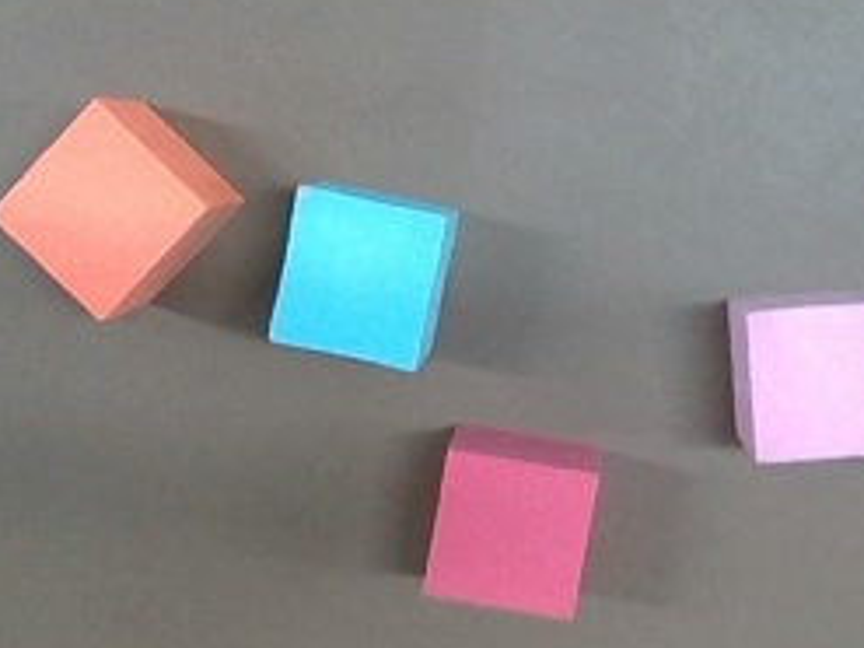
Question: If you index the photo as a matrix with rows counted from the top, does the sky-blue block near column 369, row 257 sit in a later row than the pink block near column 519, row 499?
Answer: No.

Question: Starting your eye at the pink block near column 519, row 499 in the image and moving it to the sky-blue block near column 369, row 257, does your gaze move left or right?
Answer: Left.

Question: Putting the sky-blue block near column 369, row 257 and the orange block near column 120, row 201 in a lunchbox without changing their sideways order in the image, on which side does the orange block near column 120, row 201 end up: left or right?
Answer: Left.

